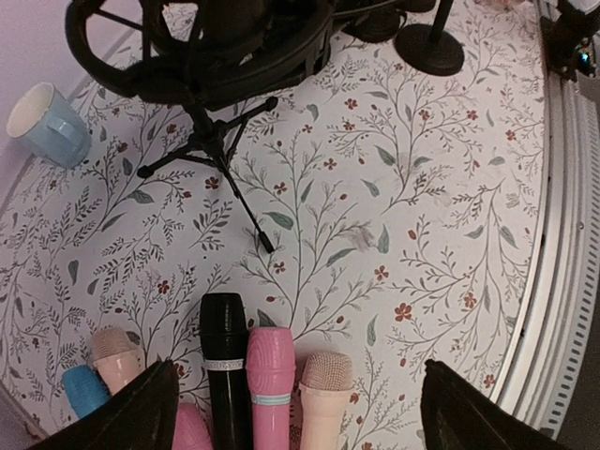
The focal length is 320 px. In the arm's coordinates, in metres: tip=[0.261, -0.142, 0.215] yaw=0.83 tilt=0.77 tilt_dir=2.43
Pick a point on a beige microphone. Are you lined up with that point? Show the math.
Beige microphone: at (325, 384)
Spot straight below the gripper: (305, 344)
Error right in the picture ≈ 0.017 m
Error up in the picture ≈ -0.032 m
Picture right, in the arm's axes = (cos(yaw), sin(yaw)) = (cos(0.83), sin(0.83)) = (0.675, 0.738)
Picture up, in the arm's axes = (-sin(yaw), cos(yaw)) = (-0.738, 0.675)
Move = error right × picture right + error up × picture up = 0.017 × (0.675, 0.738) + (-0.032) × (-0.738, 0.675) = (0.035, -0.009) m
Target = tip + move = (0.261, -0.142) + (0.035, -0.009) = (0.296, -0.151) m
Length of the move = √(0.035² + (-0.009)²) = 0.036 m
Lined up (within 0.02 m)? 0.036 ≥ 0.02, so no
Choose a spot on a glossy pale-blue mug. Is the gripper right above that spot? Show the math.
Glossy pale-blue mug: at (44, 124)
Spot straight below the gripper: (305, 344)
Error right in the picture ≈ -0.294 m
Error up in the picture ≈ 0.215 m
Picture right, in the arm's axes = (cos(yaw), sin(yaw)) = (cos(0.83), sin(0.83)) = (0.675, 0.738)
Picture up, in the arm's axes = (-sin(yaw), cos(yaw)) = (-0.738, 0.675)
Move = error right × picture right + error up × picture up = -0.294 × (0.675, 0.738) + 0.215 × (-0.738, 0.675) = (-0.357, -0.072) m
Target = tip + move = (0.261, -0.142) + (-0.357, -0.072) = (-0.096, -0.214) m
Length of the move = √((-0.357)² + (-0.072)²) = 0.364 m
Lined up (within 0.02 m)? 0.364 ≥ 0.02, so no
